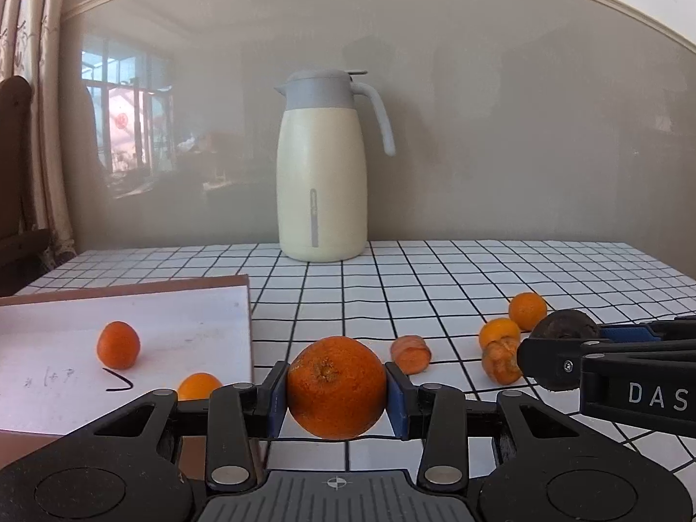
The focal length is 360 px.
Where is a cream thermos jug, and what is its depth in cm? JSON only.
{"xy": [322, 167], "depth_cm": 46.5}
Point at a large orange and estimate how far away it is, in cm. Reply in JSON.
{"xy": [336, 382], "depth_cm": 12.3}
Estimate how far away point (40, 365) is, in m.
0.252
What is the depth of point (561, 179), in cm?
58.8
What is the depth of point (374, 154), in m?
0.588
